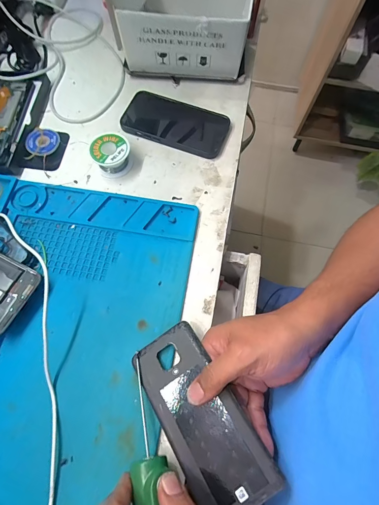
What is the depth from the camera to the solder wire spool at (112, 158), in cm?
38.9
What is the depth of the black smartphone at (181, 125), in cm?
42.0
